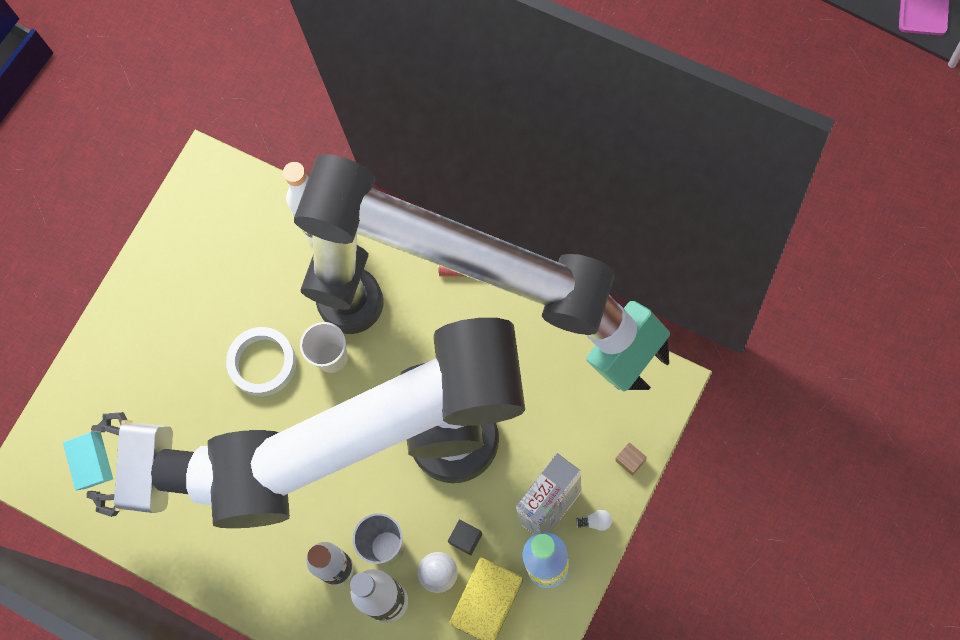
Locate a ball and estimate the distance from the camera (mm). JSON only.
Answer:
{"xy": [437, 572], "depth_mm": 1922}

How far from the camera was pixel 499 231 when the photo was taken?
2964 mm

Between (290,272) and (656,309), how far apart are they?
3.414 ft

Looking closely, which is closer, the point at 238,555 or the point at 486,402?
the point at 486,402

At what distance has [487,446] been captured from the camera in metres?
1.99

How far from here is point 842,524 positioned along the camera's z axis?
280.1 centimetres

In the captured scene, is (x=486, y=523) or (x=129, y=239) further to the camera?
(x=129, y=239)

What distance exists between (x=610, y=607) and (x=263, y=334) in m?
1.08

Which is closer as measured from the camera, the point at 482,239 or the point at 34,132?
the point at 482,239

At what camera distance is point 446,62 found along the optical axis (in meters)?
2.27

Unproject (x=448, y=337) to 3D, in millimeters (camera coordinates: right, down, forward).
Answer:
(-38, 21, 1662)

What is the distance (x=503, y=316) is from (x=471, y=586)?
0.41 metres

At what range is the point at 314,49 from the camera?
250.8cm

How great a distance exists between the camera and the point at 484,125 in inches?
96.05

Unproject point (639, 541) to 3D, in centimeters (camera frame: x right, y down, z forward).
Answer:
(32.7, 45.4, 282.3)

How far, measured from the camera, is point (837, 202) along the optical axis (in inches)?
118.16

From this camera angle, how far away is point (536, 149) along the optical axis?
2.42 m

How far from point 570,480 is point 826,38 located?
5.516 ft

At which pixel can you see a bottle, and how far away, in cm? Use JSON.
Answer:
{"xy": [378, 595], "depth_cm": 180.0}
